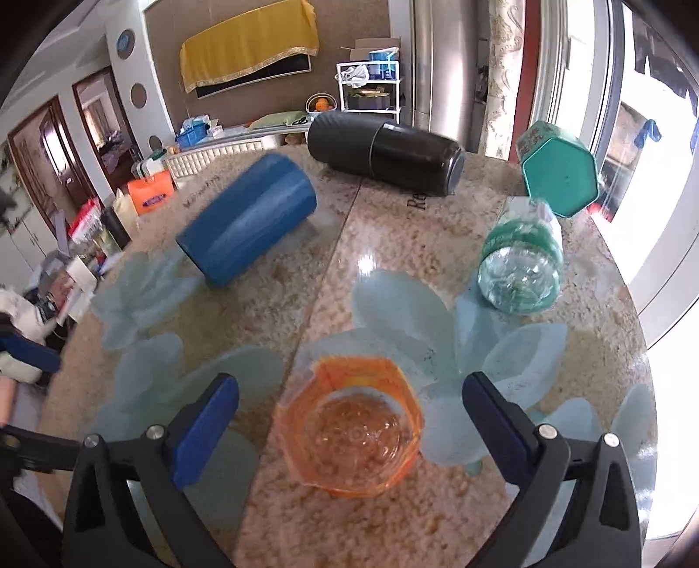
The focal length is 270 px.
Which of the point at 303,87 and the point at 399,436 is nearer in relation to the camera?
the point at 399,436

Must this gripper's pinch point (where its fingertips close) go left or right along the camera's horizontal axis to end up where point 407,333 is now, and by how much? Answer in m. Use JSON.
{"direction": "right", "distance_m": 0.037}

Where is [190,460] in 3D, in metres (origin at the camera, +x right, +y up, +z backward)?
(-0.051, -0.052, -0.062)

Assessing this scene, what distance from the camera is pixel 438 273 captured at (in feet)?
0.686

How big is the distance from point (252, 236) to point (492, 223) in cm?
23.1

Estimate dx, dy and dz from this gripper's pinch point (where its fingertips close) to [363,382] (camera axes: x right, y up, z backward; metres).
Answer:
(0.006, -0.016, -0.029)

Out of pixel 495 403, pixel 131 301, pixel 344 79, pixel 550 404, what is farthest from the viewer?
pixel 344 79

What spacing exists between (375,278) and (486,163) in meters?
0.289

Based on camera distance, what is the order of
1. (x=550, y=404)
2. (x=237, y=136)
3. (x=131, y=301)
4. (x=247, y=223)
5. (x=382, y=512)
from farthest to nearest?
(x=237, y=136) → (x=131, y=301) → (x=247, y=223) → (x=550, y=404) → (x=382, y=512)

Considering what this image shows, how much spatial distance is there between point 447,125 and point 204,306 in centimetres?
149.4

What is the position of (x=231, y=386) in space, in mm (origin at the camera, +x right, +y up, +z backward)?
(-51, -37, -100)

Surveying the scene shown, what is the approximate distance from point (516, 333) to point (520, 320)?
0.013 meters

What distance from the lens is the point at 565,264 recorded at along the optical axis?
20.5 cm

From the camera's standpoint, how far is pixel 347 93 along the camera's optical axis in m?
1.196

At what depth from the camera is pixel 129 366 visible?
0.574ft

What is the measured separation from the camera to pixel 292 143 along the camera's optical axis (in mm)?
1774

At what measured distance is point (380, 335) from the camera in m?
0.181

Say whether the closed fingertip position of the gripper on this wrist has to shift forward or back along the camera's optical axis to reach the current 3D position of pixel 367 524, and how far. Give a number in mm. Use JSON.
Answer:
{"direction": "back", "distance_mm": 22}

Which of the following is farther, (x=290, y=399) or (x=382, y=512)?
(x=290, y=399)

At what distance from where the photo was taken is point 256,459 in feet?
0.439

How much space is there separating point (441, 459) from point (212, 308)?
0.206 metres

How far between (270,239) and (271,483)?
0.616 ft

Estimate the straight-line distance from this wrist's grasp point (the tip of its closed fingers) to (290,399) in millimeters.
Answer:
57

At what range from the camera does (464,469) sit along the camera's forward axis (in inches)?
4.79

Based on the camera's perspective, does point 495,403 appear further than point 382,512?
No

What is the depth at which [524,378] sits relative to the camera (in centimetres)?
14.9

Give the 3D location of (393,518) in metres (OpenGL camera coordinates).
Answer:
(0.023, -0.122, -0.109)
